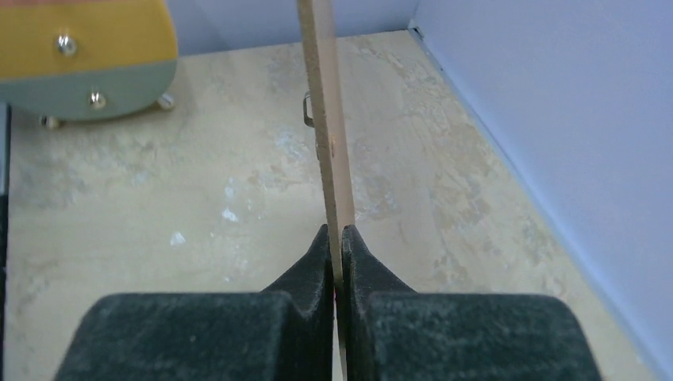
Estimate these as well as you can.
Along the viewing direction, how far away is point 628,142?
Close to 16.9 inches.
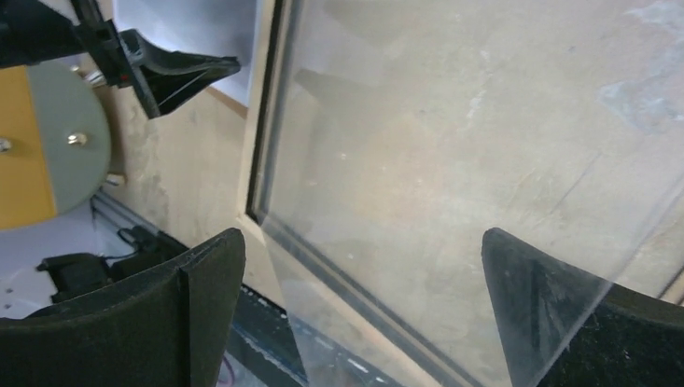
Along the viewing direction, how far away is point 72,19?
Close to 9.7 inches.
